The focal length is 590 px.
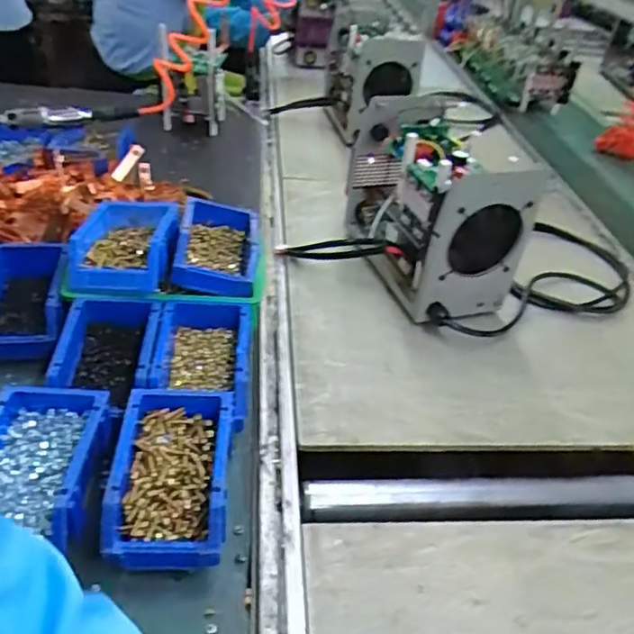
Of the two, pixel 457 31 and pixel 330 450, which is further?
pixel 457 31

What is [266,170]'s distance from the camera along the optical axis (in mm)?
1237

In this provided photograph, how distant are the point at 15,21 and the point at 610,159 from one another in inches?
75.70

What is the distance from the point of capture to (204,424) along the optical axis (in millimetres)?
598

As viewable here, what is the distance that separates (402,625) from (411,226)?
53.8 cm

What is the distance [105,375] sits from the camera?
0.68 m

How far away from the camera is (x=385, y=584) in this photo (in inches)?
21.78

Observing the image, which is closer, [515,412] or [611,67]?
[515,412]

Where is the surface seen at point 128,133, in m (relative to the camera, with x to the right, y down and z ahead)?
(-0.368, -0.358, 1.153)

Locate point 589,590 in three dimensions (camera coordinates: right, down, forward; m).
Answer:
(0.260, 0.261, 0.564)

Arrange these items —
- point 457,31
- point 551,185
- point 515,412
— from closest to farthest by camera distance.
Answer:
point 515,412 → point 551,185 → point 457,31

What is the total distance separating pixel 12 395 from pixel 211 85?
92.3 centimetres

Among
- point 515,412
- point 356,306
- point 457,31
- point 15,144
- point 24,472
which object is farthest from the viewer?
point 457,31

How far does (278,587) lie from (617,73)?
2.08 metres

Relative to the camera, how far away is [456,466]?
686mm

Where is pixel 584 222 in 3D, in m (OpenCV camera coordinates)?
(0.535, -0.188, 1.180)

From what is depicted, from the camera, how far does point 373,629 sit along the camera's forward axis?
52.0 cm

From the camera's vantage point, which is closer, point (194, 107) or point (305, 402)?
point (305, 402)

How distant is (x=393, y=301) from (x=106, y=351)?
17.03 inches

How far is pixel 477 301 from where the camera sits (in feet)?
2.83

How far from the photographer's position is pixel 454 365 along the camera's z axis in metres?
0.79

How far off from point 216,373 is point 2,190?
58.2 cm

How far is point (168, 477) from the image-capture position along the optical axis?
54.4 centimetres
